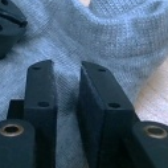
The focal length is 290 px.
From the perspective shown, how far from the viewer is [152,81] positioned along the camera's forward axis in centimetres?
12.9

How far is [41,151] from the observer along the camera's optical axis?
0.07 meters

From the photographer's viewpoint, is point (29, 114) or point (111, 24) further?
point (111, 24)

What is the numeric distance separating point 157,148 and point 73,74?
43 millimetres

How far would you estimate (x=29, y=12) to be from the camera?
0.342 ft

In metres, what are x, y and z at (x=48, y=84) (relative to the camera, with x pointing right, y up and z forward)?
(-0.010, 0.000, 0.078)

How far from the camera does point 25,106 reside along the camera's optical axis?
0.227 ft

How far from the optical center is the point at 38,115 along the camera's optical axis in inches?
2.70

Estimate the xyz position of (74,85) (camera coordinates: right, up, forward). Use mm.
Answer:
(-3, 0, 96)

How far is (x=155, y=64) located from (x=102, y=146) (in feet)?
0.13

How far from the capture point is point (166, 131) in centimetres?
6.9

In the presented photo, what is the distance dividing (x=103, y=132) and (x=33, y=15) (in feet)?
0.18

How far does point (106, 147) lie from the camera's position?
73mm

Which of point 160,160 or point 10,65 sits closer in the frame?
point 160,160

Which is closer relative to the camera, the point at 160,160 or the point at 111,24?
the point at 160,160

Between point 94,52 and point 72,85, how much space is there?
0.01m

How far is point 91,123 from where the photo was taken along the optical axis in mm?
78

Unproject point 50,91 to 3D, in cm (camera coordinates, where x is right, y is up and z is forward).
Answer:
(-0.9, -0.2, 7.5)

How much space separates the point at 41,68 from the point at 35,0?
1.24 inches

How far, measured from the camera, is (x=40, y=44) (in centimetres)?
10.3
